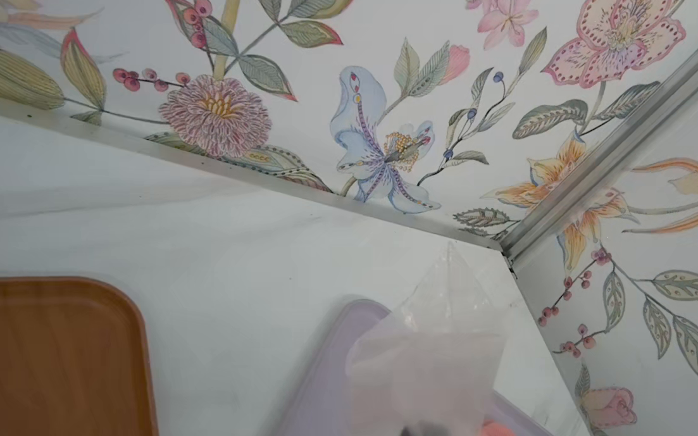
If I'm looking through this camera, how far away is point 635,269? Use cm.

50.5

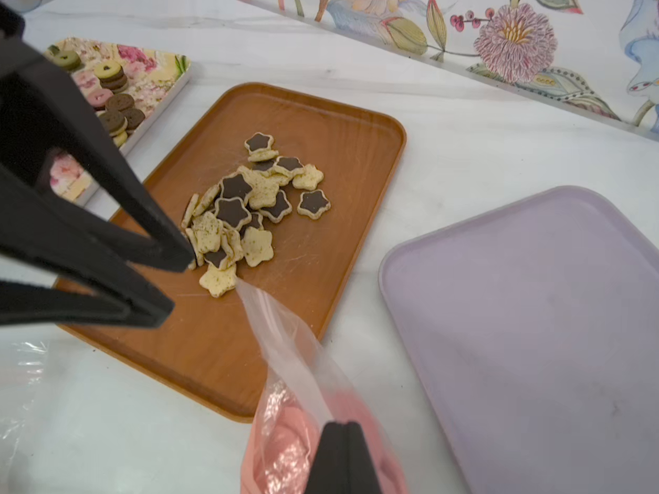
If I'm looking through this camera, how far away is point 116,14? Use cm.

56.1

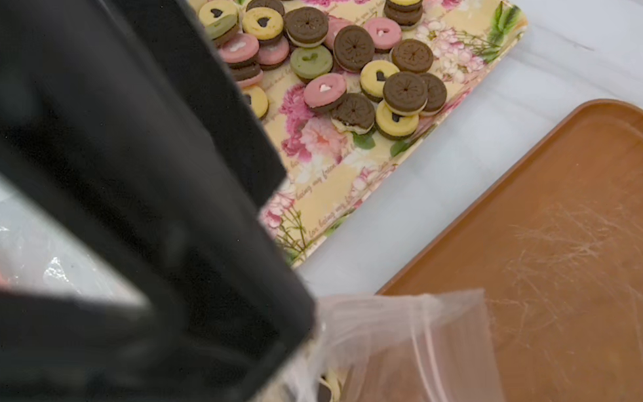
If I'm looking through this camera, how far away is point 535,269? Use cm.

26.2

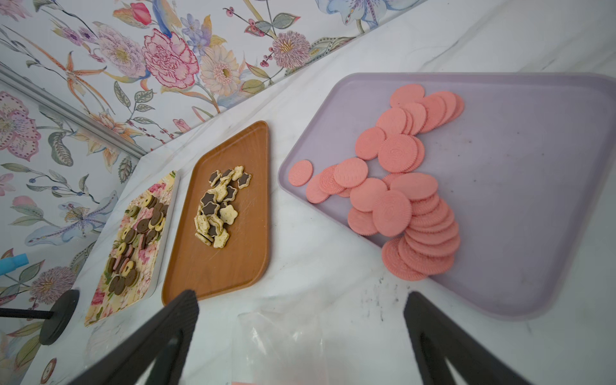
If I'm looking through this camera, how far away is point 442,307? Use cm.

18.2

